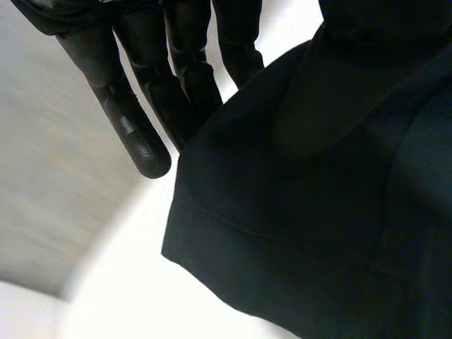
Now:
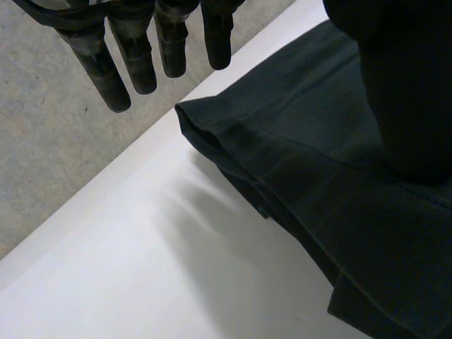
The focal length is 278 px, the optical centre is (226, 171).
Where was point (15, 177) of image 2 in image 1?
[64, 195]
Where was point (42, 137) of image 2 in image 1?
[77, 158]
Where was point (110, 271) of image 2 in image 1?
[160, 265]
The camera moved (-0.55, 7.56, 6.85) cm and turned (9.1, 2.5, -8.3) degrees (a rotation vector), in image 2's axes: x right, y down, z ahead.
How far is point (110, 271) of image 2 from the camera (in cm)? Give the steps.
In image 1: (160, 265)
Lens distortion: small
With the camera's turn undone = (160, 265) rotated by (-9.1, -2.5, 8.3) degrees = (125, 306)
Disparity in y = 306 - 271 = 35 px
Pixels from centre = 306 - 171 = 135 px
Depth = (focal length * move down - pixels from centre * move ahead) / disparity = (278 * 7.56 - 135 * 6.85) / 35 = (2101.68 - 924.75) / 35 = 1176.93 / 35 = 33.6 cm
